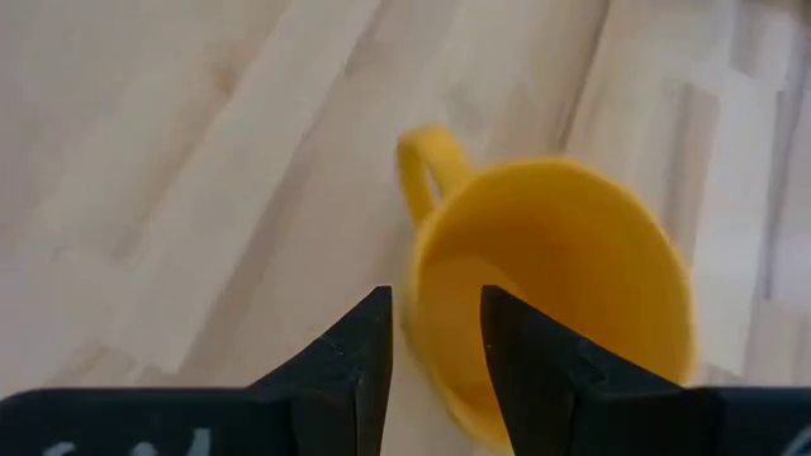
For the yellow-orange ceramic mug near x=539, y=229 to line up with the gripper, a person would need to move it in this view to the left.
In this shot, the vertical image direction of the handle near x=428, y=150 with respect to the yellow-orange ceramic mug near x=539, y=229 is up.
